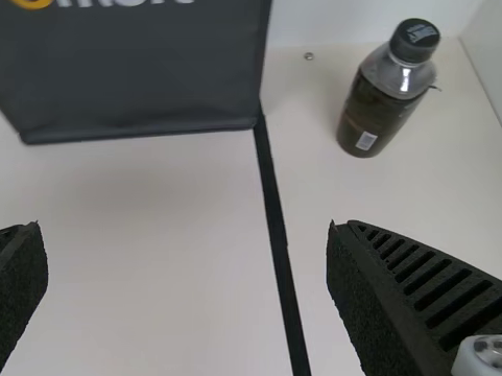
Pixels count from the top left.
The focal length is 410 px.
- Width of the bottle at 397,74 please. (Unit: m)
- 0.069 m.
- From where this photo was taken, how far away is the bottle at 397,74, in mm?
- 385 mm.
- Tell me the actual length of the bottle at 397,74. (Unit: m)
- 0.163 m.
